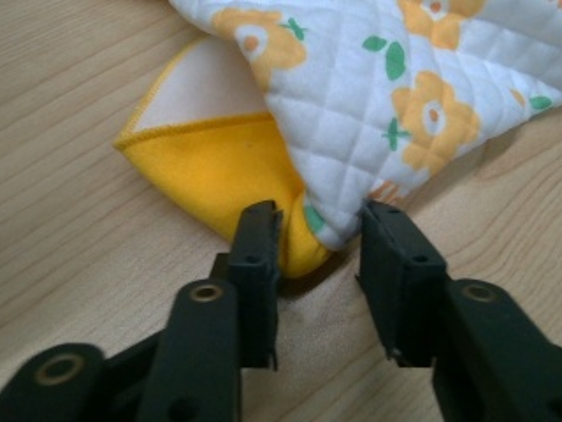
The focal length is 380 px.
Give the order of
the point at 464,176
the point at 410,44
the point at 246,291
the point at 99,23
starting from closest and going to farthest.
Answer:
the point at 246,291
the point at 410,44
the point at 464,176
the point at 99,23

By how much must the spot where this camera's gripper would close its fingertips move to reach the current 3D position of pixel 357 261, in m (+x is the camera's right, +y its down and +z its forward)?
(0.014, 0.008, 0.002)

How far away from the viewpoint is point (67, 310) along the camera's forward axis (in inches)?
4.26

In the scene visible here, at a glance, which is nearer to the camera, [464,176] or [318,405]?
[318,405]

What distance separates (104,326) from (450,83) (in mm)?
116

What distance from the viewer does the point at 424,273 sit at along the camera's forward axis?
71 mm

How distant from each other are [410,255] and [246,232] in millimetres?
33

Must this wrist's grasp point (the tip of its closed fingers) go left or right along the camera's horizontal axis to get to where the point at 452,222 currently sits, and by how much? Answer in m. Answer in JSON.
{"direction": "right", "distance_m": 0.045}

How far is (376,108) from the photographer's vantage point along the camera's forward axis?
0.291 ft

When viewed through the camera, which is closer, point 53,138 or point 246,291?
point 246,291

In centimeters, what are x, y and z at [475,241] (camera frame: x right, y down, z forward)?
(6.0, 1.0, 11.8)

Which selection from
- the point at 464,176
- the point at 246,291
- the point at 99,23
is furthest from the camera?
the point at 99,23

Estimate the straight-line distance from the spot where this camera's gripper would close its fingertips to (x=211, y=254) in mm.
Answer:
31

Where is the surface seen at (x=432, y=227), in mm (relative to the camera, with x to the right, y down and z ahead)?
(48, 5, 120)

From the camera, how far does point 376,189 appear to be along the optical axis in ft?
0.303

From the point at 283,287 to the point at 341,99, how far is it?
56 millimetres

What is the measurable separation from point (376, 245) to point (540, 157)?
0.286ft

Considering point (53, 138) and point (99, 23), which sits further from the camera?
point (99, 23)

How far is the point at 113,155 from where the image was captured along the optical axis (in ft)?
0.424

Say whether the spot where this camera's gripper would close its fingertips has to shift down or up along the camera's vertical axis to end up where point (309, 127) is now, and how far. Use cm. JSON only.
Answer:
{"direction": "up", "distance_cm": 2.6}

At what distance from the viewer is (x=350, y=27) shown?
90 millimetres

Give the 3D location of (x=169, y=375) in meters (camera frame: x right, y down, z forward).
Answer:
(-0.015, 0.022, 0.052)

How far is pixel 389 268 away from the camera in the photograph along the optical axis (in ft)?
0.255

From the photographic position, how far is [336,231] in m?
0.090

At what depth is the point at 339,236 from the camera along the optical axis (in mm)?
91

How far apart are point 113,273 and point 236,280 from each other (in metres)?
0.059
